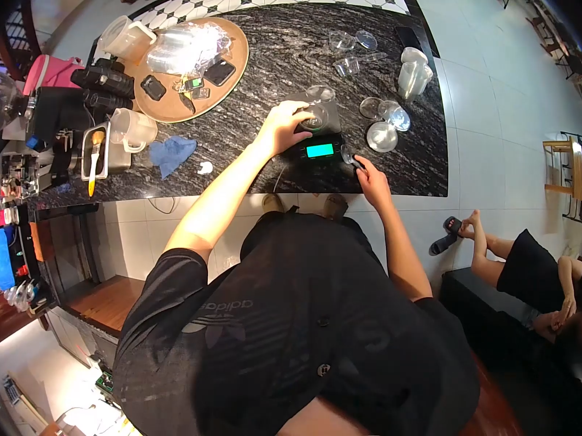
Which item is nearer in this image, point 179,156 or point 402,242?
point 402,242

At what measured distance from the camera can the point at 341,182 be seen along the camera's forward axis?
583 millimetres

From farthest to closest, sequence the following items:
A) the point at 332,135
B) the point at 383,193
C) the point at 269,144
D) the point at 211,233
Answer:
the point at 332,135 → the point at 383,193 → the point at 269,144 → the point at 211,233

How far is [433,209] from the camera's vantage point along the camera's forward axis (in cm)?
142.9

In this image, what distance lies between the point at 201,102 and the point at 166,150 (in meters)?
0.172

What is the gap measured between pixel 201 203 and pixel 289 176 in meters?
0.294

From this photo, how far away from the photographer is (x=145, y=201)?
5.102ft

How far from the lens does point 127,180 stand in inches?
24.56

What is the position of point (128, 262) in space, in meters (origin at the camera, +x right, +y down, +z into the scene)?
(-1.535, 0.409, 1.665)

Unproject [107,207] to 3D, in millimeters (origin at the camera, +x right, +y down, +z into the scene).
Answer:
(-1741, -117, 1592)

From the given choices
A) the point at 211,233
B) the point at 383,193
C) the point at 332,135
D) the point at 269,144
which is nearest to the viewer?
the point at 211,233

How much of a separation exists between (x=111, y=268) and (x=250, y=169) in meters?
2.365

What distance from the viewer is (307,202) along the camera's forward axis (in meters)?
1.405

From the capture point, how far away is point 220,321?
188mm

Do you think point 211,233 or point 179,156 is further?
point 179,156

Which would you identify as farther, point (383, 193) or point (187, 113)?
point (187, 113)

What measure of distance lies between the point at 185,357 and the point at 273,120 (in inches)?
16.99

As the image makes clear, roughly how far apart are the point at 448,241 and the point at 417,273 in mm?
1364

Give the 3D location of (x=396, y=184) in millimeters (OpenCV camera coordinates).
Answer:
(294, -95, 571)

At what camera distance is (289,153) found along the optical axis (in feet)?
1.889

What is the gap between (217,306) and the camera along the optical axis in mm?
208

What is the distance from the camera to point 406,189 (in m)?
0.572

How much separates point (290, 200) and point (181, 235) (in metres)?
1.154
